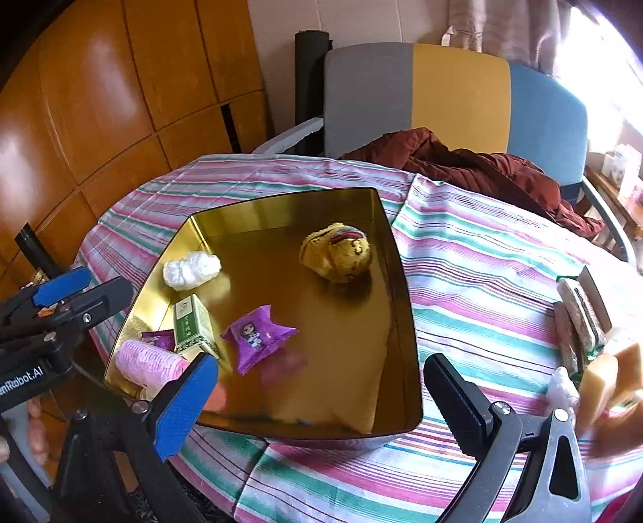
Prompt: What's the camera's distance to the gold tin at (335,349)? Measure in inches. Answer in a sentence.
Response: Seen from the camera, the gold tin at (335,349) lies at a depth of 8.3in.

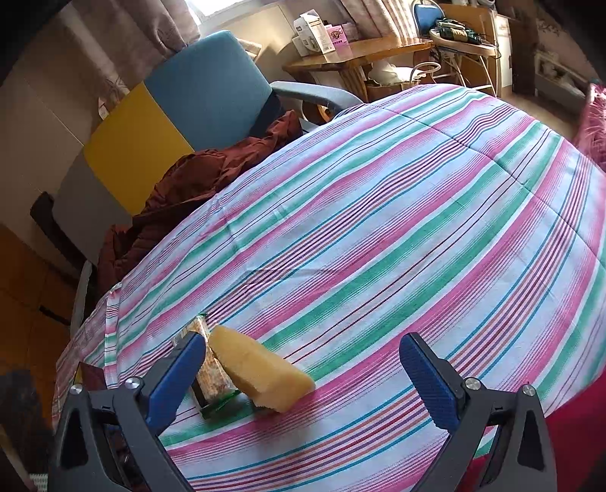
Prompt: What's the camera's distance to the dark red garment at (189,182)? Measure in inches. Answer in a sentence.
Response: Seen from the camera, the dark red garment at (189,182) lies at a depth of 17.1in.

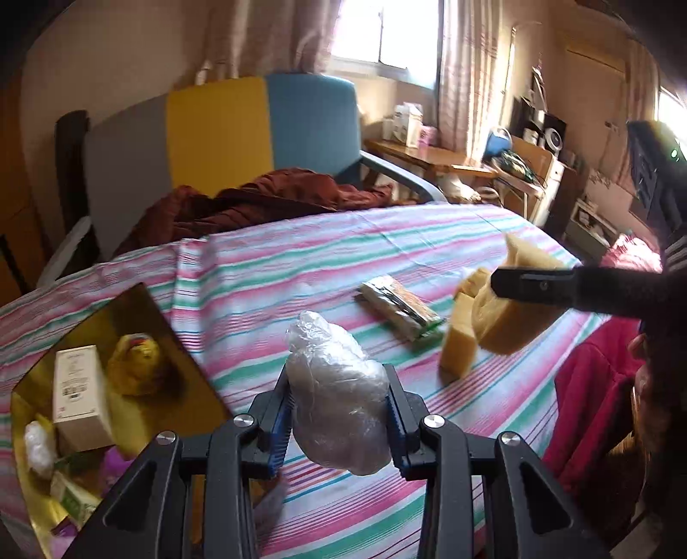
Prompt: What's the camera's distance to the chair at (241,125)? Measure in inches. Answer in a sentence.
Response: Seen from the camera, the chair at (241,125) lies at a depth of 28.2in.

